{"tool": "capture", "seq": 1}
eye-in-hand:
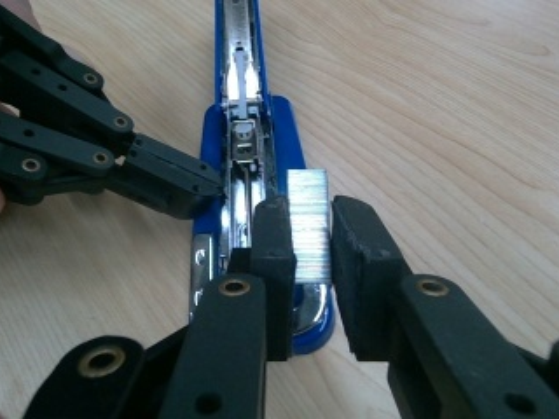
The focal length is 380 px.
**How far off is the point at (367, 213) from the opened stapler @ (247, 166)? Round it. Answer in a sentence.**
The segment joining the opened stapler @ (247, 166) and the point at (367, 213) has a length of 8 cm.

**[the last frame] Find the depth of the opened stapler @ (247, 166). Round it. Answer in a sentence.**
The opened stapler @ (247, 166) has a depth from the camera of 16 cm.

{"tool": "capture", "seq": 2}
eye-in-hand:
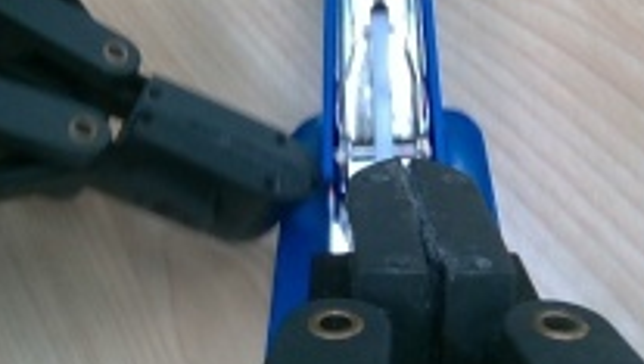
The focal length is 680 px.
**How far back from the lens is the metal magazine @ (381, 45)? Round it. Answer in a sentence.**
The camera sees the metal magazine @ (381, 45) at a depth of 15 cm.

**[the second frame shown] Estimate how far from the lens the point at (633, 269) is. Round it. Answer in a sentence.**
The camera sees the point at (633, 269) at a depth of 15 cm.

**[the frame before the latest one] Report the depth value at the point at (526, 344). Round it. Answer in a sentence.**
The point at (526, 344) has a depth from the camera of 14 cm.

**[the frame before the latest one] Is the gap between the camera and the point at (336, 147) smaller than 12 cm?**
No

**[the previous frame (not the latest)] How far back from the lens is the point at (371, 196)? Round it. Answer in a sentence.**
Seen from the camera, the point at (371, 196) lies at a depth of 18 cm.

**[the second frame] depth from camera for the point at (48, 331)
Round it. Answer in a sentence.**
The point at (48, 331) is at a depth of 16 cm.

